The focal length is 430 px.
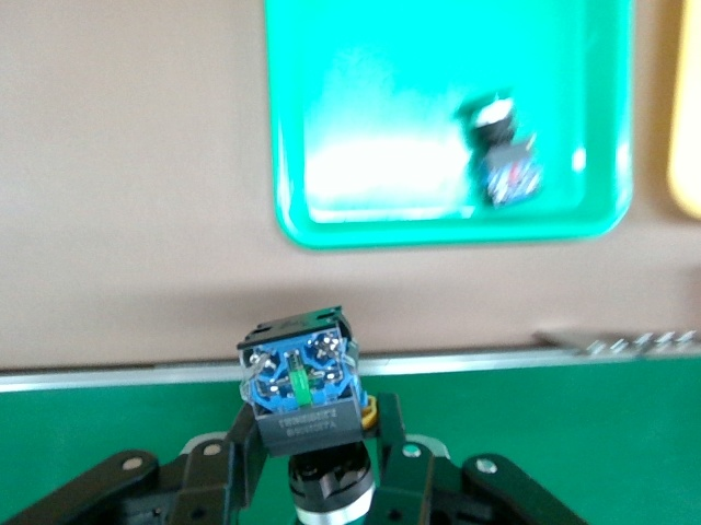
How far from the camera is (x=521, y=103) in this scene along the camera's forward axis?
1.044 feet

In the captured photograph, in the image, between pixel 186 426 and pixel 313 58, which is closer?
pixel 186 426

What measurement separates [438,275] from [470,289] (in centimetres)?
2.7

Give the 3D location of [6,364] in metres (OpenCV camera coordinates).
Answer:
(-0.262, 0.076, 0.316)

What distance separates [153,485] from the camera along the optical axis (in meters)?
0.107

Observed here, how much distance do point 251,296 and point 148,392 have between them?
0.320 feet

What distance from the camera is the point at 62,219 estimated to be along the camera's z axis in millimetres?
311

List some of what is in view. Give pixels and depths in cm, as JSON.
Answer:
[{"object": "nearby button", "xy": [298, 377], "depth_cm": 13.2}]

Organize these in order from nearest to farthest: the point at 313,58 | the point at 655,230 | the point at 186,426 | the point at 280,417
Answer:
1. the point at 280,417
2. the point at 186,426
3. the point at 313,58
4. the point at 655,230

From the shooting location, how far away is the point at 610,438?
0.266 m

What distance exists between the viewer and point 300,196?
1.011 feet

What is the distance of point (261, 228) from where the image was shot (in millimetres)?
317

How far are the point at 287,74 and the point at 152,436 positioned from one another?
0.253 meters

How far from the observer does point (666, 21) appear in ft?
1.036

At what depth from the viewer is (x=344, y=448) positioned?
0.462 feet

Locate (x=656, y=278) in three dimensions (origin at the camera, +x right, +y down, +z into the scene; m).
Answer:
(0.241, 0.011, 0.333)

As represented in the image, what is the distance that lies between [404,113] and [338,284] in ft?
0.452

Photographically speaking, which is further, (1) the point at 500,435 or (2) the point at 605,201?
(2) the point at 605,201
